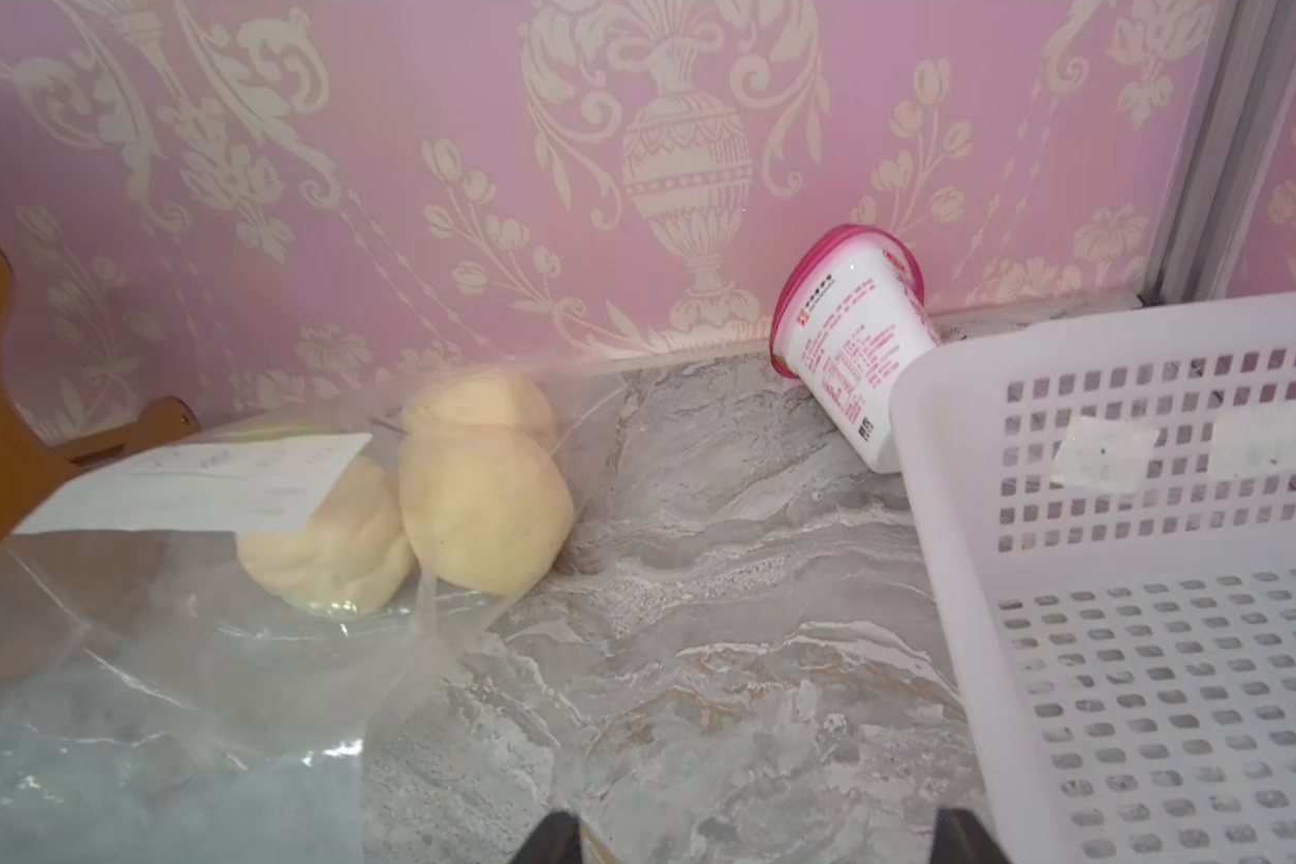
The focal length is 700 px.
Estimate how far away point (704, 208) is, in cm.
45.4
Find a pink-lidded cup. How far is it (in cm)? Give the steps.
Location: (852, 337)
Edge pixels: (827, 414), (888, 233)
Apparent size = √((888 − 827)² + (414 − 233)²) = 191 px
Physical size ≈ 10.1 cm
Distance = focal length × physical size ÷ apparent size = 700 × 10.1 ÷ 191 = 37.0 cm
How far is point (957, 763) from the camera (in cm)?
27.2
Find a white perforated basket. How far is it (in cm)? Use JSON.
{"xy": [1267, 653], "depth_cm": 28.0}
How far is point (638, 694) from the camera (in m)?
0.311
